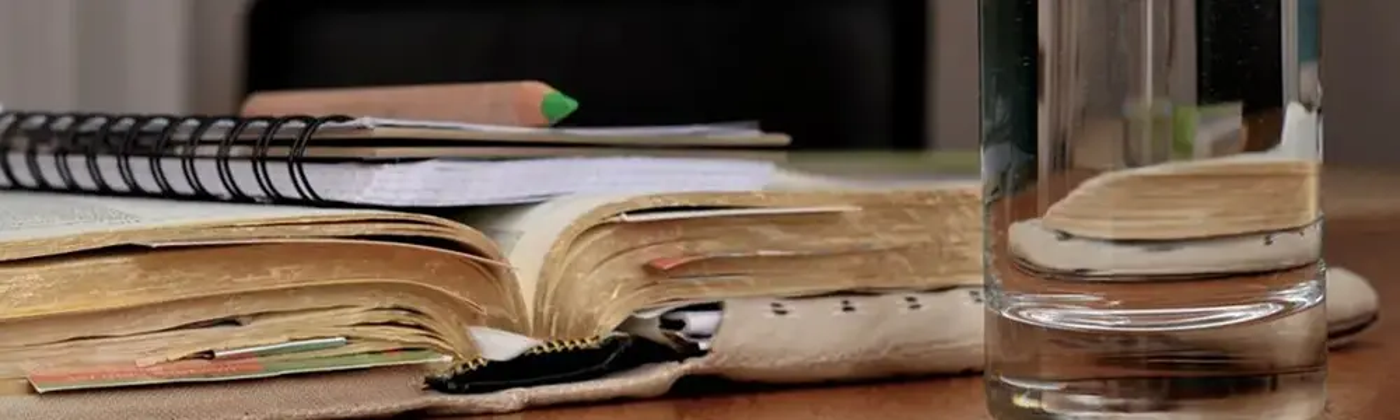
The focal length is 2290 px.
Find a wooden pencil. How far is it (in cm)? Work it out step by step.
Position in the image: (426, 102)
Endpoints: (244, 102), (577, 102)
Size in the image = 577 - 244 = 333 px
Actual size: about 9.5 cm
Depth = focal length * actual size / size in the image = 2290 * 9.5 / 333 = 65.3 cm
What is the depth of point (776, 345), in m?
0.534
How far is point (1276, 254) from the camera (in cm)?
47.6
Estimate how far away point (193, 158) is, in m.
0.601
